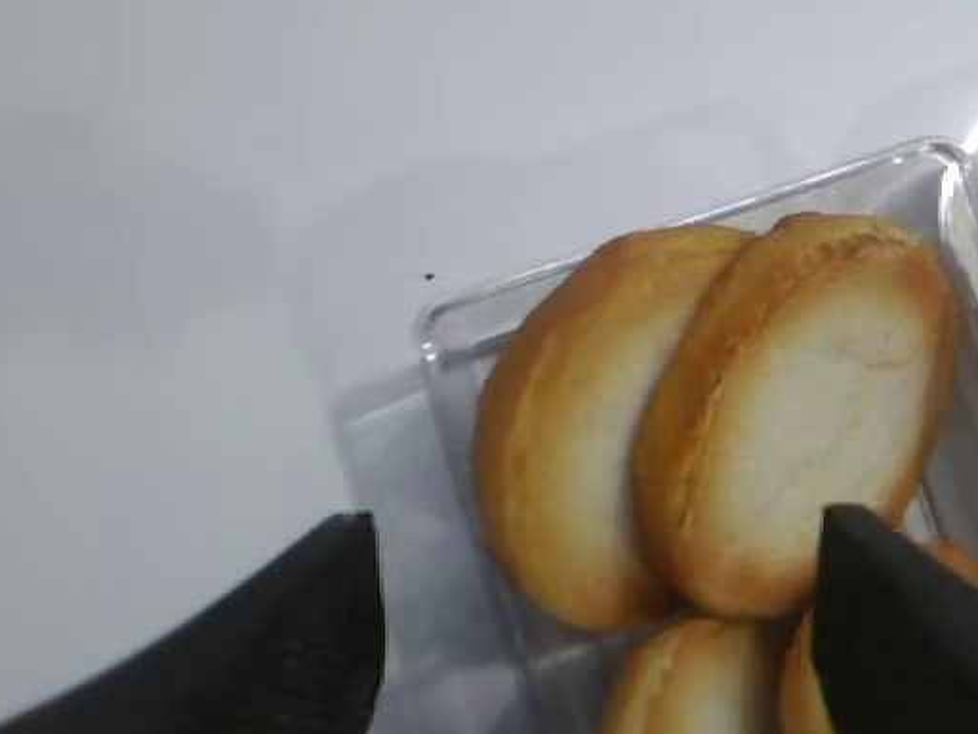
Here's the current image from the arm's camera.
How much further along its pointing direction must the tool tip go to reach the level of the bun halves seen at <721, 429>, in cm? About 7.0 centimeters
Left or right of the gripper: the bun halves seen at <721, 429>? Right
